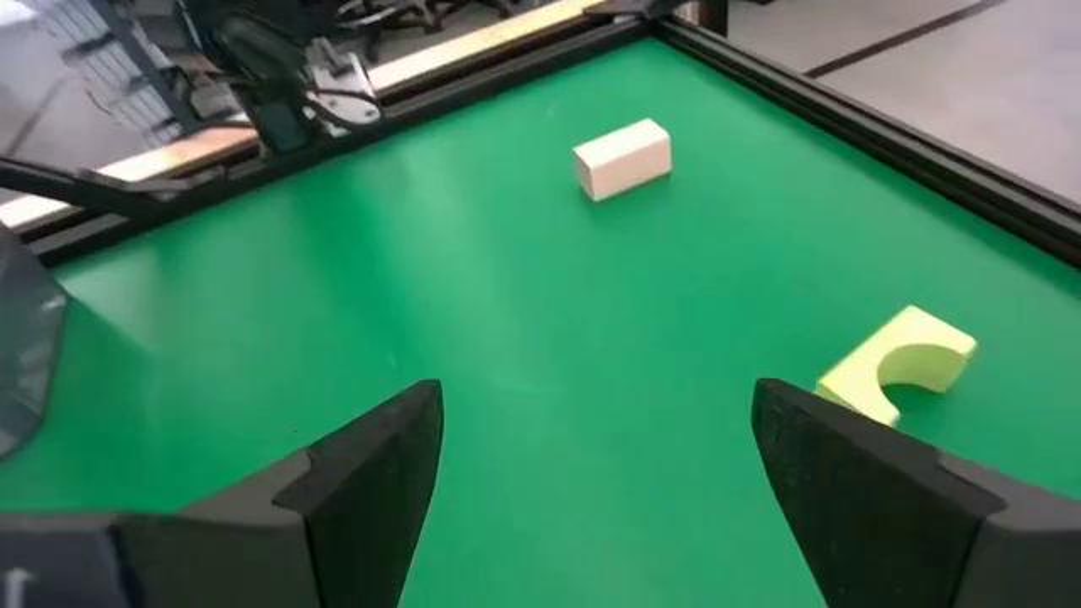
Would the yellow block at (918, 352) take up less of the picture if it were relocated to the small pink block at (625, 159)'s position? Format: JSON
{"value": "yes"}
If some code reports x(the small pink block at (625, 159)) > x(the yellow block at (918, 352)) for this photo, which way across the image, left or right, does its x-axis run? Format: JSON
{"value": "left"}
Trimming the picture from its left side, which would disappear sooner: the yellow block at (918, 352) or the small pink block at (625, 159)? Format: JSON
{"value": "the small pink block"}
